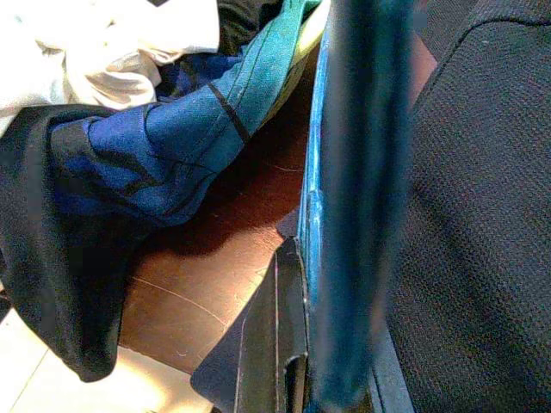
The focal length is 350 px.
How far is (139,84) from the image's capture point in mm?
214

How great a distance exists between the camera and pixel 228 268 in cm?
22.5

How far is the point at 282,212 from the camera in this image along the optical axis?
23.1 centimetres

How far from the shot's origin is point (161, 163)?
0.549ft

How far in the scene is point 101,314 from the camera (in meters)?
0.213

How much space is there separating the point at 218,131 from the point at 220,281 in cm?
10.5

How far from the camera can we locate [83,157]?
169 millimetres

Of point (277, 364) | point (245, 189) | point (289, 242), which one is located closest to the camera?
point (277, 364)

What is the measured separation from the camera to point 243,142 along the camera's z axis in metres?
0.169

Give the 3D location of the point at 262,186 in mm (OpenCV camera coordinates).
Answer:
(-9, -11, 239)

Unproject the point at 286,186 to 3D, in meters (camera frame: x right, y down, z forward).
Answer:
(0.008, -0.011, 0.236)

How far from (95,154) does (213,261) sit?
0.098 metres

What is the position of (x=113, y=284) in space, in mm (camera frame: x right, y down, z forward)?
(-102, 52, 219)

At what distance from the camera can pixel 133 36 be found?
221 millimetres

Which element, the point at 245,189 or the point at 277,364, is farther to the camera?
the point at 245,189

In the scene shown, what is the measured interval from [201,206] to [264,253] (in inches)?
2.19

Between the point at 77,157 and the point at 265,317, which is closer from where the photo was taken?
the point at 265,317

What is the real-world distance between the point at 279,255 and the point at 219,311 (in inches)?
5.74

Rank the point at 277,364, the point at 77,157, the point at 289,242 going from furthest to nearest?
the point at 77,157 → the point at 289,242 → the point at 277,364

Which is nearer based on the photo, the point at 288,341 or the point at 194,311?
the point at 288,341

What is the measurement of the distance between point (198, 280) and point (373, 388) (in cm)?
17.4

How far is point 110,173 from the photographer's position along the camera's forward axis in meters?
0.172

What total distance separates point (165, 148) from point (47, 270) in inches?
3.99
